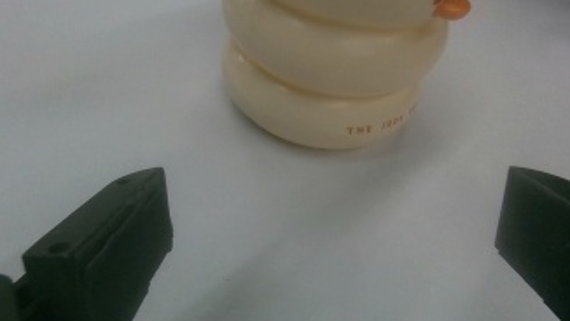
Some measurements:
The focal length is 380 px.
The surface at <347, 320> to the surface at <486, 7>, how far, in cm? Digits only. 31.2
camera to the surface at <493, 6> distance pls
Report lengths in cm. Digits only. 33.1
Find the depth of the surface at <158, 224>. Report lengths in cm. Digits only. 8.4
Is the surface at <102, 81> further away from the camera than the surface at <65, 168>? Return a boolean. True
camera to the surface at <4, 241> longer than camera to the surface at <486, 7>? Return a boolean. False
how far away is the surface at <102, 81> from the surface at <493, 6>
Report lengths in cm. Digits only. 32.5
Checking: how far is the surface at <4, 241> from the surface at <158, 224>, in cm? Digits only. 9.2
